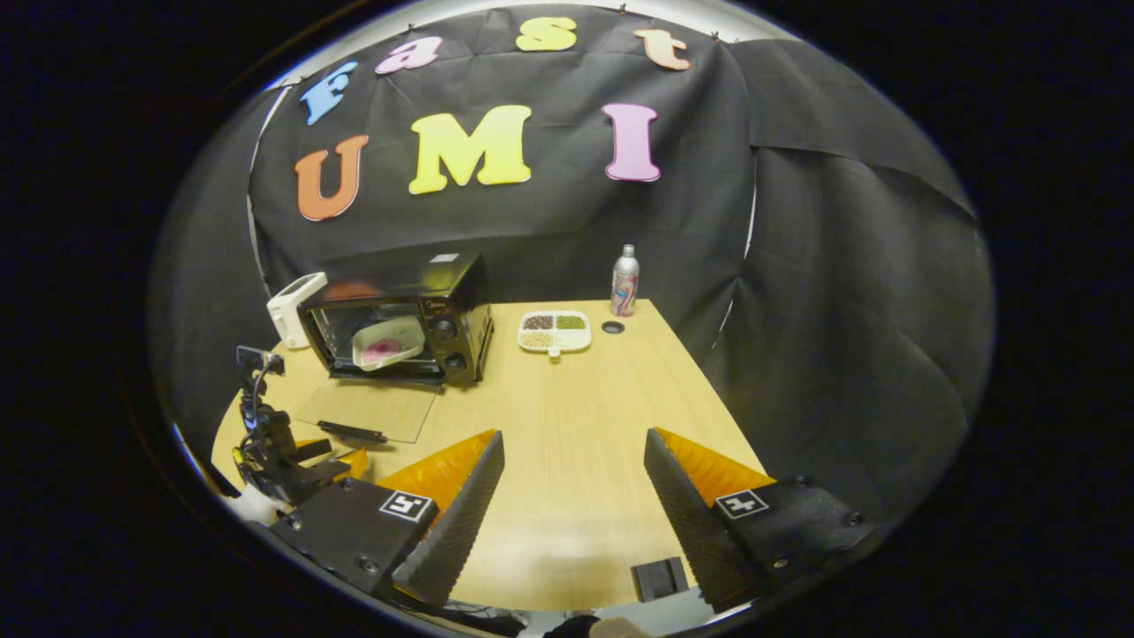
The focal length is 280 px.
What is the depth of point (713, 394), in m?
0.45
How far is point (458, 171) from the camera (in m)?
0.63
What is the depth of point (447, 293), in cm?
38.7
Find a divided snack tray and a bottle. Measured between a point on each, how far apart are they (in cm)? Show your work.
Divided snack tray: pixel (541, 338), depth: about 59.2 cm
Bottle: pixel (624, 286), depth: about 66.3 cm
Difference in the image plane: about 23.2 cm
Depth difference = 66.3 - 59.2 = 7.1 cm
Total distance = sqrt(difference in the image plane^2 + depth difference^2) = sqrt(23.2^2 + 7.1^2) = 24.3 cm
